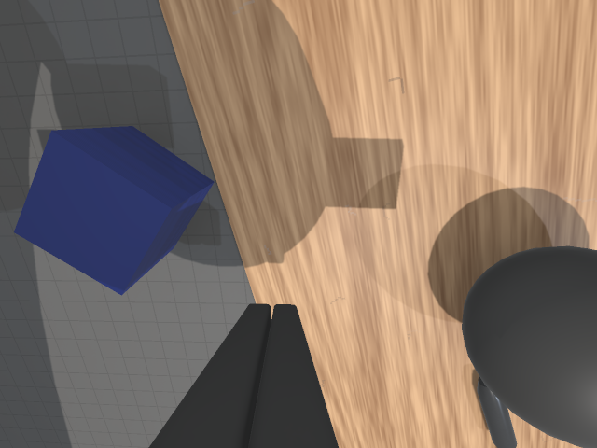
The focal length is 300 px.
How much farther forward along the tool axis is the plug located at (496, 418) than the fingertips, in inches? 0.8 inches
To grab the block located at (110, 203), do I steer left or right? left
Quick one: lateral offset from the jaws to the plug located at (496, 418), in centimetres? 9.4 centimetres right
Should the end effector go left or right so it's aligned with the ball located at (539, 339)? right
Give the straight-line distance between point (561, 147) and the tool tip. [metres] 0.112 metres
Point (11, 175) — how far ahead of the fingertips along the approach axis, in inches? 1.4 inches
